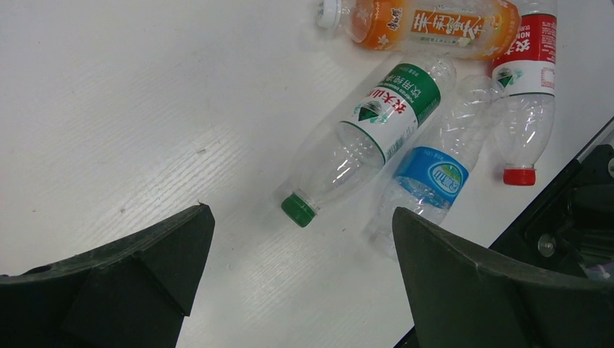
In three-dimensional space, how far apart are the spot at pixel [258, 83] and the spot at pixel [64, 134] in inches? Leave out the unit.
7.2
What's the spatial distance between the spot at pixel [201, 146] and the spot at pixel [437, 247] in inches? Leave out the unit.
10.5
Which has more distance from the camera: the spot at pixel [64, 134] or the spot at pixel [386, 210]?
spot at pixel [386, 210]
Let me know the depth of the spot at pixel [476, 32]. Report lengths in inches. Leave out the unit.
12.9
